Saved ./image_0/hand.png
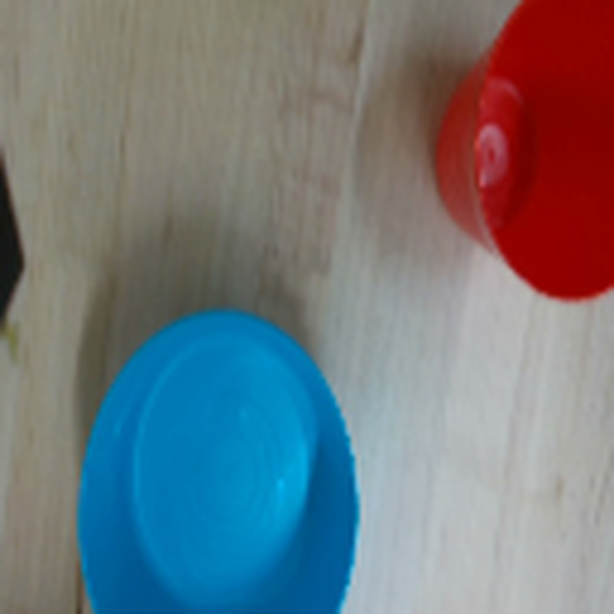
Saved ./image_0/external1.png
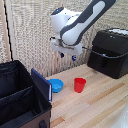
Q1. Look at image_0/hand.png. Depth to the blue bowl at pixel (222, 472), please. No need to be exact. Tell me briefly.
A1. Depth: 11 in.

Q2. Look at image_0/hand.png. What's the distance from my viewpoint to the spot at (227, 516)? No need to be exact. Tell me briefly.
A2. Depth: 11 in.

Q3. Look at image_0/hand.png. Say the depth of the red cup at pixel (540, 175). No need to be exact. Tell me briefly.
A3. Somewhere near 11 in.

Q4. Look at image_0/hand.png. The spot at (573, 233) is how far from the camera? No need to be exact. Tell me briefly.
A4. The spot at (573, 233) sits about 10 in away.

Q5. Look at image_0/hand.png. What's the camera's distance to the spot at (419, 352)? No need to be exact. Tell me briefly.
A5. I'd say 12 in.

